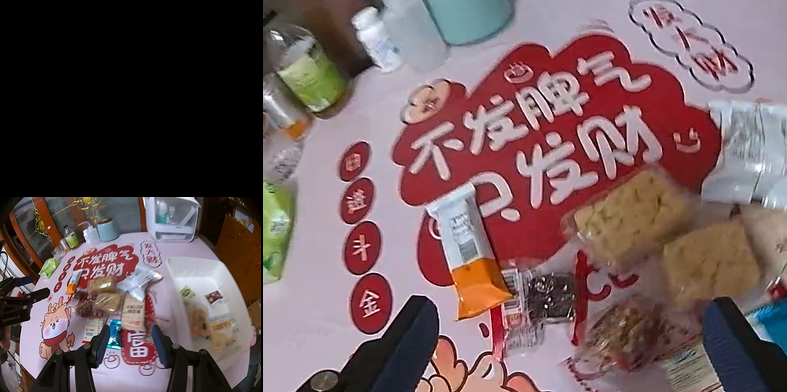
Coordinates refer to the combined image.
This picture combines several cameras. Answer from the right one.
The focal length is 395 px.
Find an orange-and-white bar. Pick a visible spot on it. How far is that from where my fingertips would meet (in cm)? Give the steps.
Where the fingertips would meet: pixel (564, 301), depth ≈ 13.1 cm
Orange-and-white bar: pixel (466, 254), depth ≈ 32.9 cm
Ahead = object depth - fingertip depth = 32.9 - 13.1 = 19.8 cm
Right of the fingertips ≈ -8.5 cm
Down from the fingertips ≈ 1.3 cm
Total distance = √(ahead² + right² + down²) = √(19.8² + (-8.5)² + 1.3²) = 21.6 cm
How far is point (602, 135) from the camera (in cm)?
39.2
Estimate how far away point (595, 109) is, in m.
0.412
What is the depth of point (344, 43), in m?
0.544
